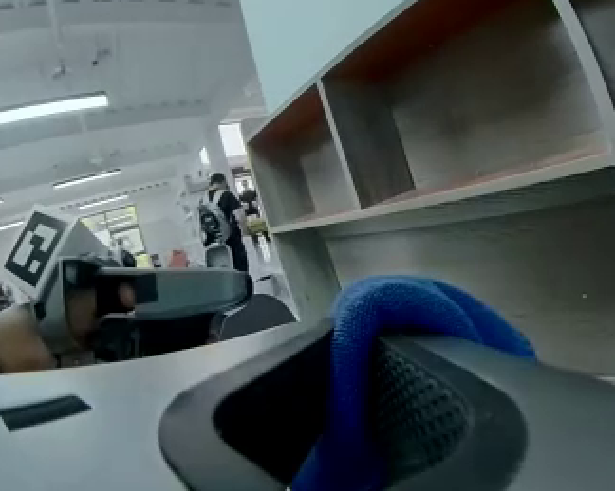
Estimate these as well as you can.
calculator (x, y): Not visible.
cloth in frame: Yes.
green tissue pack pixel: No green tissue pack in this image.
